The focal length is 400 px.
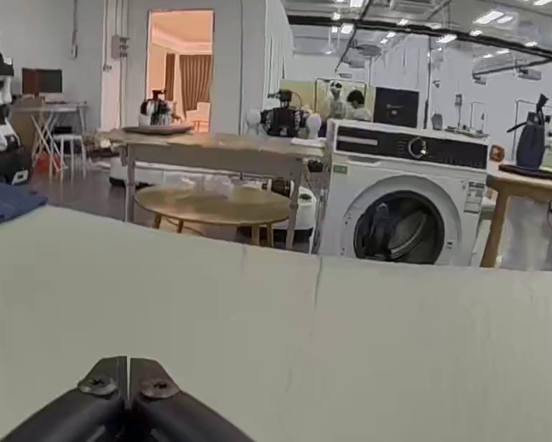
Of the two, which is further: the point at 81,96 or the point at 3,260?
the point at 81,96

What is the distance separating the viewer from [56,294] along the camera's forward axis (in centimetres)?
58.4

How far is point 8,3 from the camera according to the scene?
4009mm

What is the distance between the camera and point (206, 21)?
6.13 meters

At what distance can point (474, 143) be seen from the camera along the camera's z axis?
1.38 metres

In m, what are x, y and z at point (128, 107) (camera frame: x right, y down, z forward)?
(-2.384, -1.897, 6.197)

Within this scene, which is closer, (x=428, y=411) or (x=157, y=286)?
(x=428, y=411)

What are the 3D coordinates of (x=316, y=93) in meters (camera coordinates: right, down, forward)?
(0.846, -2.306, 7.369)

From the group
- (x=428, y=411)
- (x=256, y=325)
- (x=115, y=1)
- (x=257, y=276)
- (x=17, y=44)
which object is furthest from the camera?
(x=115, y=1)

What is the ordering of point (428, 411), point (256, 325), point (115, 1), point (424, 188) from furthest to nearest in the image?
point (115, 1)
point (424, 188)
point (256, 325)
point (428, 411)

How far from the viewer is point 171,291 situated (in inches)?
27.00

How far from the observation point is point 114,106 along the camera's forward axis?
5.96 meters

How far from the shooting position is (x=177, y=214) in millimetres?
1637

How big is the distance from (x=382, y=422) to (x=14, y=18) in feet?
19.71

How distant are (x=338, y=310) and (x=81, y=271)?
1.563ft

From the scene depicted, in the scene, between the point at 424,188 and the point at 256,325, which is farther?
the point at 424,188

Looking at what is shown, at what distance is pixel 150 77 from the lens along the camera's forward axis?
6.23 metres

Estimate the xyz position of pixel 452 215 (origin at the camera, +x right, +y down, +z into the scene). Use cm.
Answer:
(66.0, -0.8, 144.7)

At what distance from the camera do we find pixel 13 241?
73.0cm

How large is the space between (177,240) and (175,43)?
6230mm

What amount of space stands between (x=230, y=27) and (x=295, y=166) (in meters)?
5.22

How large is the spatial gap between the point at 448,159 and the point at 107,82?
5.67m

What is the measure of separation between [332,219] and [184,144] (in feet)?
2.04
